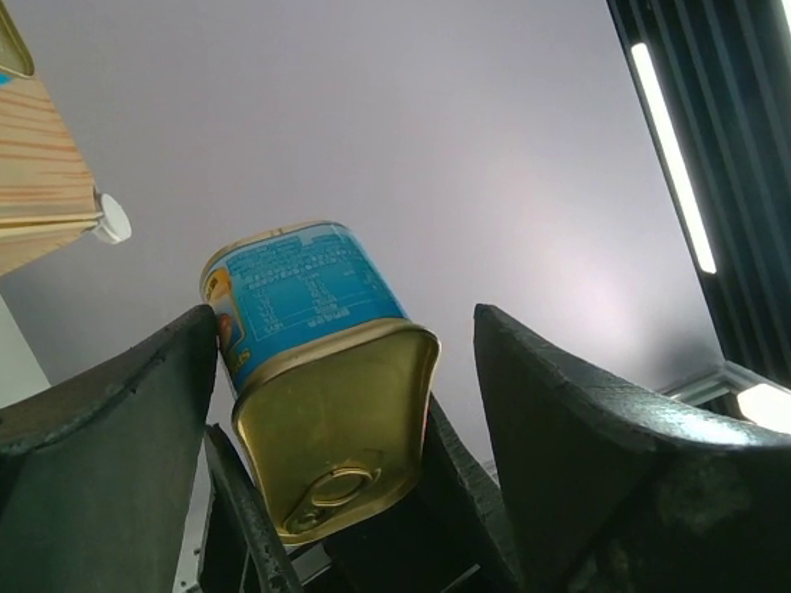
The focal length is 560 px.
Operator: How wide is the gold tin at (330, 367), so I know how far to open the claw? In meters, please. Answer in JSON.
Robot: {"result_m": 0.051}
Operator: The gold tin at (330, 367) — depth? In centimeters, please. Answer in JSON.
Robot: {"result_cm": 13.5}
